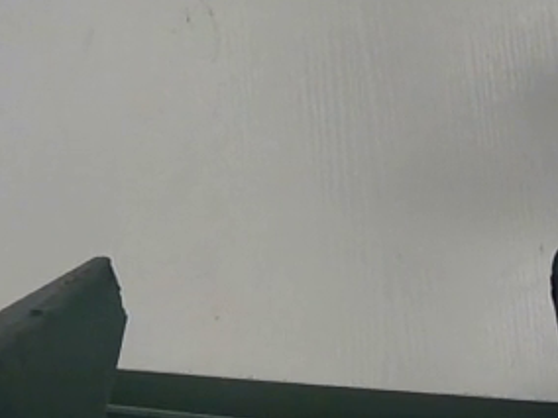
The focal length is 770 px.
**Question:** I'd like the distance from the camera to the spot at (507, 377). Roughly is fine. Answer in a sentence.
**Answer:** Along the camera's viewing axis, the spot at (507, 377) is 43 cm out.

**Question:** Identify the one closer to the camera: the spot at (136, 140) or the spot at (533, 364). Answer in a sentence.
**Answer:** In this photo, of the spot at (136, 140) and the spot at (533, 364), the one closer to the camera is the spot at (533, 364).

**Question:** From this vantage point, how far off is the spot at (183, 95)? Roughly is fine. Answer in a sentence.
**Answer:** The spot at (183, 95) lies at roughly 48 cm from the camera.

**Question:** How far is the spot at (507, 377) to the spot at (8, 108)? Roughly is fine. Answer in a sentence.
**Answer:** From the spot at (507, 377) to the spot at (8, 108) it is 38 cm.

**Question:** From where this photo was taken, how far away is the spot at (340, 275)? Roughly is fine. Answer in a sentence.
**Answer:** From the viewpoint of this photo, the spot at (340, 275) is 46 cm away.

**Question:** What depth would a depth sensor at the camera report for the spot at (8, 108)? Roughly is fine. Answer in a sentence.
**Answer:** The camera's distance to the spot at (8, 108) comes out to 55 cm.

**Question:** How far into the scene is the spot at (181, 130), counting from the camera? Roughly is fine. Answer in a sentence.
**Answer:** From the viewpoint of this photo, the spot at (181, 130) is 49 cm away.

